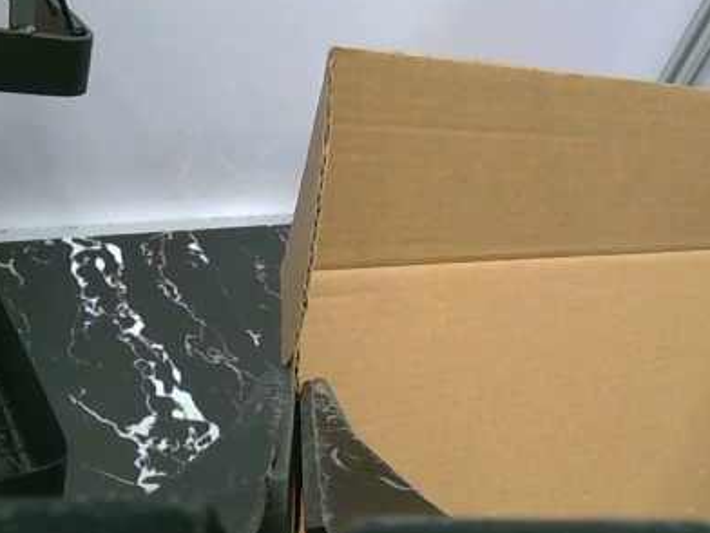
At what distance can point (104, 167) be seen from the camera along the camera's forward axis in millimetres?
532

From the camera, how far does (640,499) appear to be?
267mm

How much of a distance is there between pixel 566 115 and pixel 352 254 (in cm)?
6.5

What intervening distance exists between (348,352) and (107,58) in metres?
0.371

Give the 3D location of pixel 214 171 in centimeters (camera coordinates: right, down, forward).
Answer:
(-11.8, -7.9, 59.0)

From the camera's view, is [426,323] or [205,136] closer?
[426,323]

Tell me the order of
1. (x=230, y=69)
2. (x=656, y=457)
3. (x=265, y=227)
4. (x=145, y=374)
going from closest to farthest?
(x=656, y=457) → (x=145, y=374) → (x=230, y=69) → (x=265, y=227)

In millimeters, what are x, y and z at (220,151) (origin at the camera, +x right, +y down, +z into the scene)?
(-111, -94, 580)

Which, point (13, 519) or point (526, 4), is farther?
point (526, 4)

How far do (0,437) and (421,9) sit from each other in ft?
1.492

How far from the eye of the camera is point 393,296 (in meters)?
0.203

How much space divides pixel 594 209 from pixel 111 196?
1.380 feet

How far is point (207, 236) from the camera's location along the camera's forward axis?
57.0 centimetres

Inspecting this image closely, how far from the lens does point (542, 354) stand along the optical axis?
235 mm

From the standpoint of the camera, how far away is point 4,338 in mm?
370

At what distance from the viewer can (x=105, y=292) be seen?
0.481 meters

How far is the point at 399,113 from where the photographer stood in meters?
0.163

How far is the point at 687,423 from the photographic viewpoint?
0.277 meters

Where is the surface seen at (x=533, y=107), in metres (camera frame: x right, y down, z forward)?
(0.044, -0.039, 0.179)

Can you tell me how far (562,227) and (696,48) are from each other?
0.687 metres

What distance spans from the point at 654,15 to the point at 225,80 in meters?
0.476

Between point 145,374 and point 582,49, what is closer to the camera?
point 145,374

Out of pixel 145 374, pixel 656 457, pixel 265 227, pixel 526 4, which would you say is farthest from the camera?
pixel 526 4
